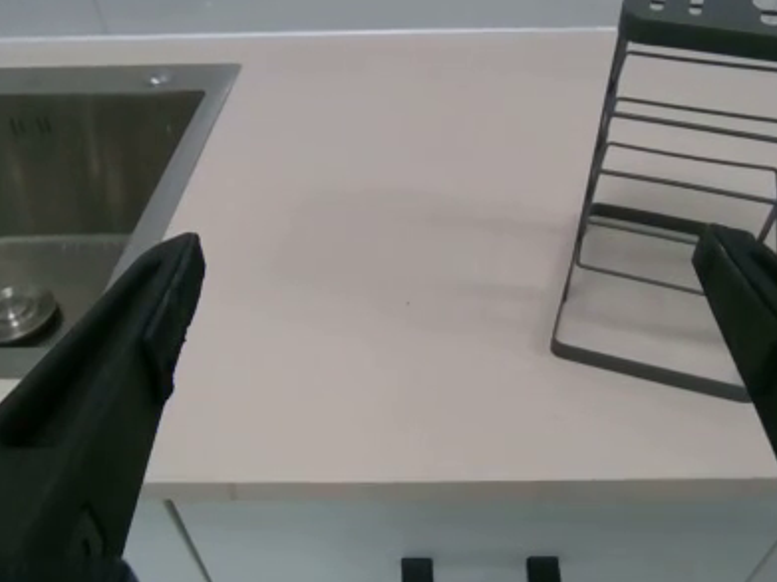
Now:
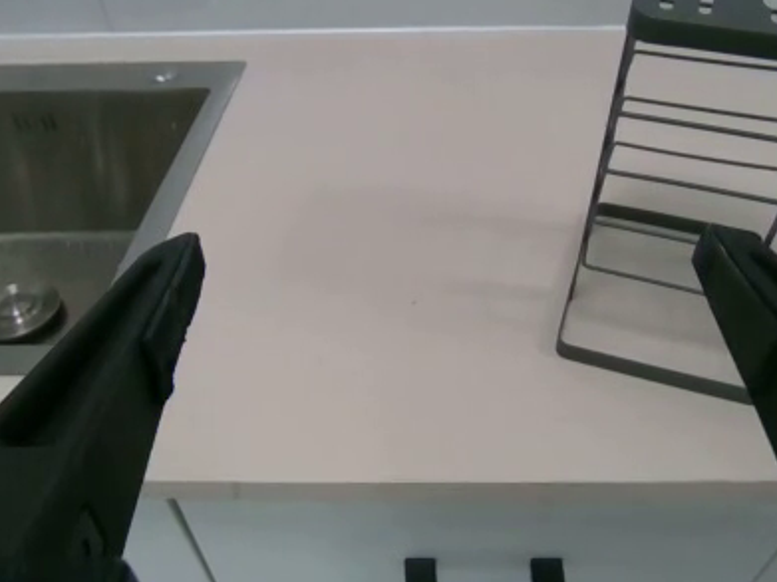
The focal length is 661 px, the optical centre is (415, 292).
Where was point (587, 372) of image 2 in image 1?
[583, 372]
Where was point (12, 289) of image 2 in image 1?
[8, 292]
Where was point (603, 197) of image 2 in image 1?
[596, 197]
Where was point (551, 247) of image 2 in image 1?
[545, 247]
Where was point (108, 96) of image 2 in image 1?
[103, 99]
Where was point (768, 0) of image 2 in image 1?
[757, 1]
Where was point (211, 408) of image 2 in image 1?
[207, 409]
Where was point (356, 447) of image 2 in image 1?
[352, 447]
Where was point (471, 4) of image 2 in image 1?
[465, 6]
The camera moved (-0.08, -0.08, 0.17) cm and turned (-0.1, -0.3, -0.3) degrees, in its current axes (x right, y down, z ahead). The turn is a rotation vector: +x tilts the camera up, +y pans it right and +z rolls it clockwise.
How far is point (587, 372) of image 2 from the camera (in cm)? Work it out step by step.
In image 1: (583, 372)
Lens distortion: small
With the camera's turn undone = (583, 372) rotated by (0.1, 0.3, 0.3) degrees = (586, 372)
Parallax in x = 586 - 587 = -1 px, too small to triangulate
Depth: about 37.6 cm
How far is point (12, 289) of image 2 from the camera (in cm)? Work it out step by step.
In image 1: (8, 292)
Lens distortion: small
With the camera's turn undone = (8, 292) rotated by (0.1, 0.3, 0.3) degrees = (13, 289)
Parallax in x = 13 - 12 = 1 px, too small to triangulate
Depth: about 63.6 cm
